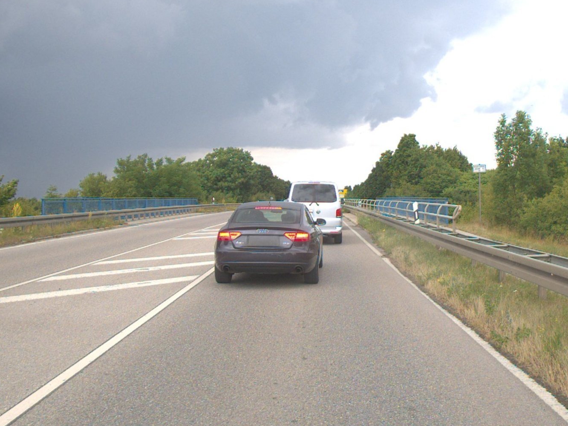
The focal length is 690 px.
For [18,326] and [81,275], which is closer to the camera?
[18,326]

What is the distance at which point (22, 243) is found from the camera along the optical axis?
21.8 metres

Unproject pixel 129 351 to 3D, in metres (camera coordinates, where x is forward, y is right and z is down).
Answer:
(6.90, -1.51, 1.29)

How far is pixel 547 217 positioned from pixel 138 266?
1491 cm

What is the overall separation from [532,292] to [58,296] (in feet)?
22.4

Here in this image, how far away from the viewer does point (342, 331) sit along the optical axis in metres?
7.71

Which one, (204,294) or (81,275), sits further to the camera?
(81,275)

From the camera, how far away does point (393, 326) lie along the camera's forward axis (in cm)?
790

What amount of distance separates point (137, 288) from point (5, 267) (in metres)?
4.78

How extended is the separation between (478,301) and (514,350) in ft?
7.45

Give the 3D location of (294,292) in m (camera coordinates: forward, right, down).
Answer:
(11.06, 0.18, 1.21)

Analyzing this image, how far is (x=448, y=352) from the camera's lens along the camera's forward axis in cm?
658

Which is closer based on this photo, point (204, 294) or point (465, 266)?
point (204, 294)

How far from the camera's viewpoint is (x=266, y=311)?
9.08m

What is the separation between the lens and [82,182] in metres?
61.9

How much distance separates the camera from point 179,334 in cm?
772

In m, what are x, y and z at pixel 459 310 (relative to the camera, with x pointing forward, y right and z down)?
(8.86, 2.28, 1.22)

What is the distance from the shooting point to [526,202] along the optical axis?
80.6 feet

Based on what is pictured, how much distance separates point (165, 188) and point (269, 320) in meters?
54.3

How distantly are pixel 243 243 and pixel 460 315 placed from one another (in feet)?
13.2

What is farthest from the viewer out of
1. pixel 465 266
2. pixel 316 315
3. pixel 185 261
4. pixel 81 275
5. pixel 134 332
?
pixel 185 261

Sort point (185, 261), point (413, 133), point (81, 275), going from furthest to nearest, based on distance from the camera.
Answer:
point (413, 133) > point (185, 261) > point (81, 275)

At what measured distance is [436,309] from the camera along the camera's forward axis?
922 centimetres
